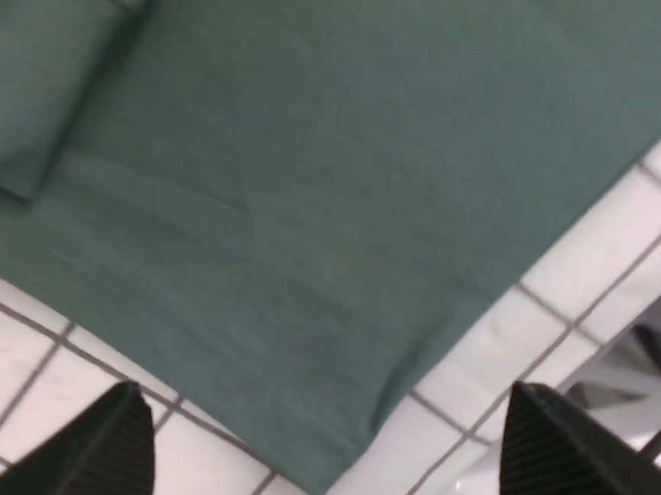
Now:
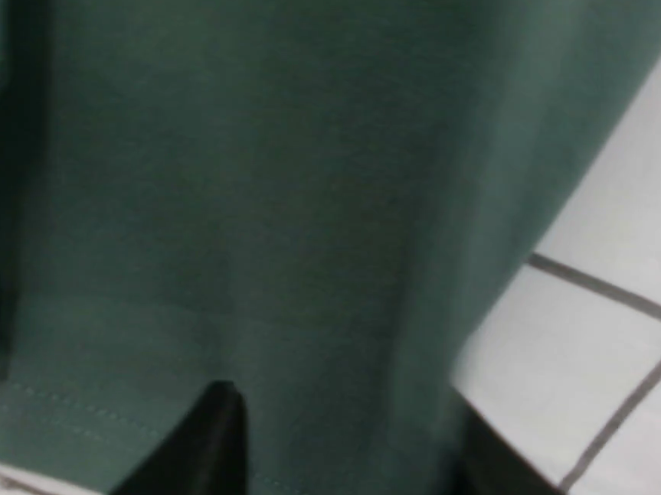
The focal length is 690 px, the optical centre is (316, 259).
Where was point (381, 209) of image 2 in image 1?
[293, 144]
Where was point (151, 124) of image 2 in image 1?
[158, 52]
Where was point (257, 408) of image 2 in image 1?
on the gripper
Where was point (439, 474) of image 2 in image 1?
on the gripper
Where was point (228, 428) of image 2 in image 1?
on the gripper
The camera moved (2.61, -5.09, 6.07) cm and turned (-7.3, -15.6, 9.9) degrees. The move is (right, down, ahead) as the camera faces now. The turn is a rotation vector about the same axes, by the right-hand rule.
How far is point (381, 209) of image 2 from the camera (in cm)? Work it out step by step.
Same point in image 1: (293, 144)
Lens distortion: small
Corrected for the turn = (293, 144) rotated by (7.3, 15.6, -9.9) degrees = (457, 36)
Parallax in y = 36 − 209 = -173 px
Pixels from centre = 36 − 259 = -223 px
Depth = (focal length × move down − pixels from centre × move ahead) / parallax = (690 × (-5.09) − (-223) × 6.07) / (-173) = (-3512.1 − (-1353.61)) / (-173) = -2158.49 / (-173) = 12.5 cm
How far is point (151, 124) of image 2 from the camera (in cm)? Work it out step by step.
Same point in image 1: (158, 52)
Lens distortion: small
Corrected for the turn = (158, 52) rotated by (7.3, 15.6, -9.9) degrees = (304, -25)
Parallax in x = 304 − 151 = 153 px
Pixels from centre = 304 − 316 = -12 px
Depth = (focal length × move right − pixels from centre × move ahead) / parallax = (690 × 2.61 − (-12) × 6.07) / 153 = (1800.9 − (-72.84)) / 153 = 1873.74 / 153 = 12.2 cm
